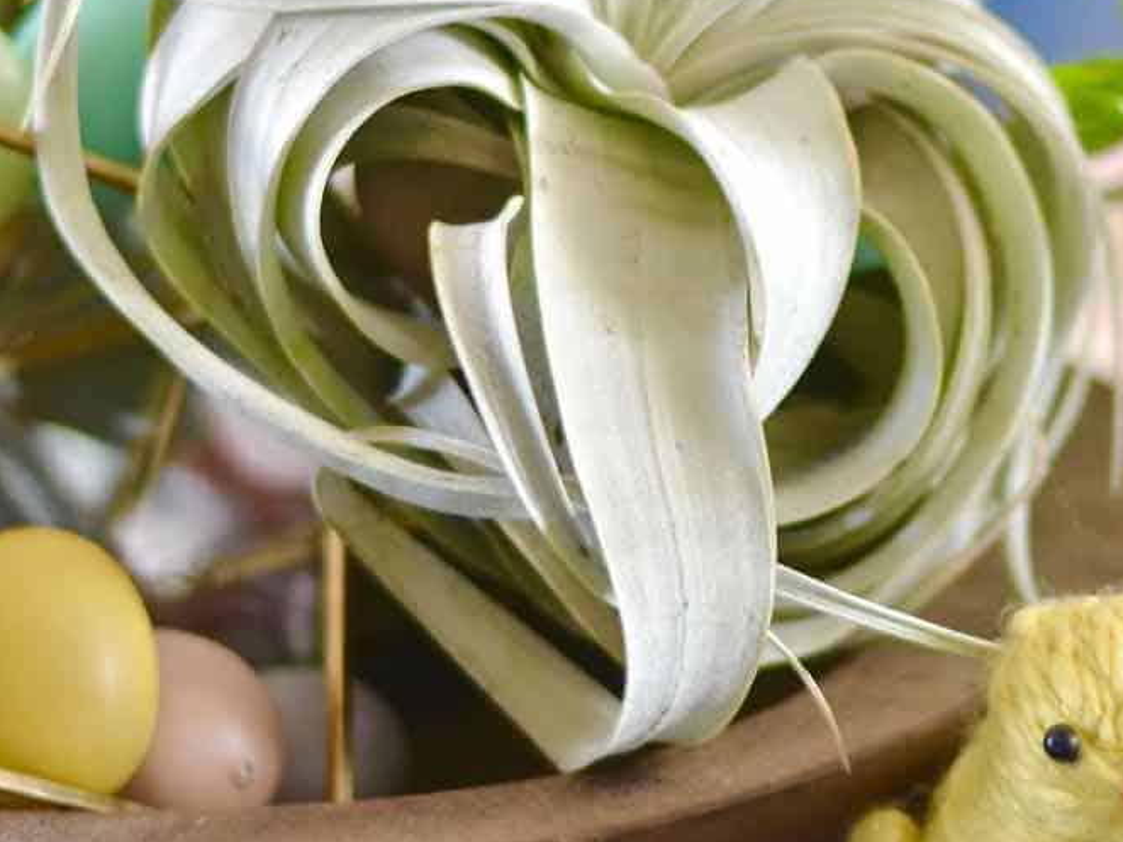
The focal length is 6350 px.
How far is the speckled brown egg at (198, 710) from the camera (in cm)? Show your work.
Edge pixels: (192, 633), (192, 813)
Physical size ≈ 3.2 cm
Size in the image = 813 - 633 = 180 px
Distance from the camera = focal length * physical size / size in the image = 6350 * 3.2 / 180 = 112.9 cm
